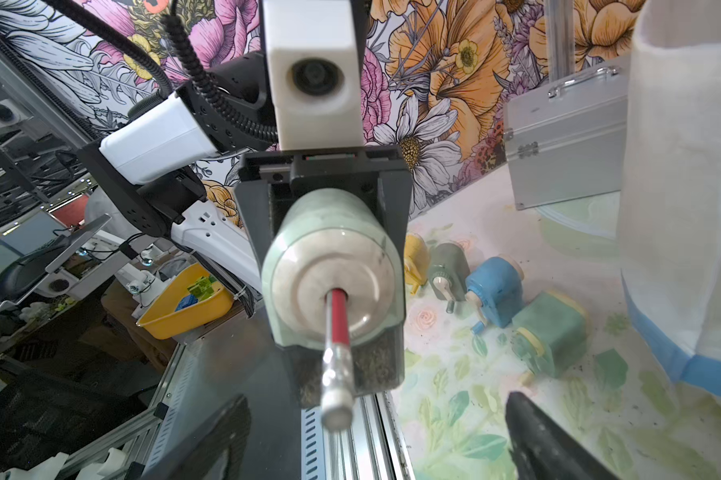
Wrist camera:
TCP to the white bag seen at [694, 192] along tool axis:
9.7 centimetres
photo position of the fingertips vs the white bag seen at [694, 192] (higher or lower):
lower
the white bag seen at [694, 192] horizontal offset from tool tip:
right: 18.8 centimetres
